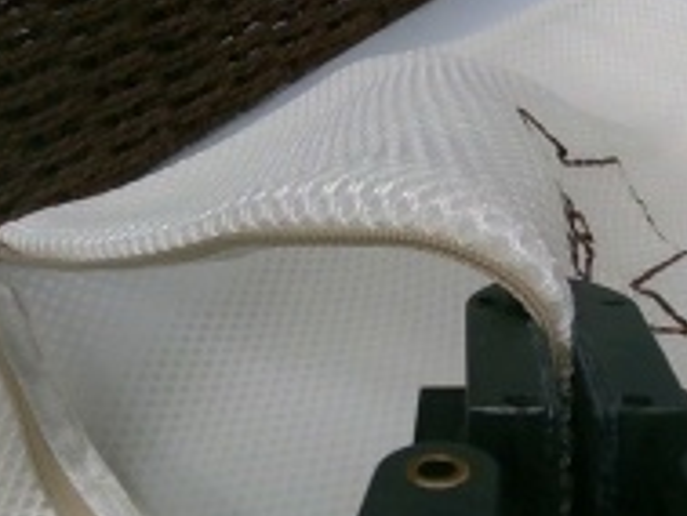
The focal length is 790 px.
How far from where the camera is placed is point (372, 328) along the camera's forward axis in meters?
0.218

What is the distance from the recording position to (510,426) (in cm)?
7.6

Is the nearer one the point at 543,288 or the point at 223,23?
the point at 543,288

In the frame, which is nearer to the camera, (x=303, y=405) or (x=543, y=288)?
(x=543, y=288)

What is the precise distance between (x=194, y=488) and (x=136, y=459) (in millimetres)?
17

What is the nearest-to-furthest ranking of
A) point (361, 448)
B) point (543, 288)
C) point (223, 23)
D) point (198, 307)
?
point (543, 288)
point (361, 448)
point (198, 307)
point (223, 23)

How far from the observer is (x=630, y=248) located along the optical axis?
0.764 feet

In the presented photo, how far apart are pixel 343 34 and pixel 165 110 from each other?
0.090m

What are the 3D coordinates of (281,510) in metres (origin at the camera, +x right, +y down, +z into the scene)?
(-0.014, 0.059, 0.187)

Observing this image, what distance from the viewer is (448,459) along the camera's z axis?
0.234ft

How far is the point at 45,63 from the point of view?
10.44 inches

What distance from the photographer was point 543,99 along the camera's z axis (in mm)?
292

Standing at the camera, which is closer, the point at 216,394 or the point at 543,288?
the point at 543,288

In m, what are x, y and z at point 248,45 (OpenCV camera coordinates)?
(-0.034, -0.080, 0.314)

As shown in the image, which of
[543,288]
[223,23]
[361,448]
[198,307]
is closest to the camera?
[543,288]

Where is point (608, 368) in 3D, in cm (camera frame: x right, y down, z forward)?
(2.8, 1.2, 8.0)

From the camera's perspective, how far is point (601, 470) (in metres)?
0.073

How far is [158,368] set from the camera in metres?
0.211

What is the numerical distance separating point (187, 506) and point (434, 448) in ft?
0.436

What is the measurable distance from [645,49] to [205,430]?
0.230m

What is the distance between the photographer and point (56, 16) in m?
0.261

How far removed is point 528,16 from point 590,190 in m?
0.125

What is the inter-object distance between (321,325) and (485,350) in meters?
0.134
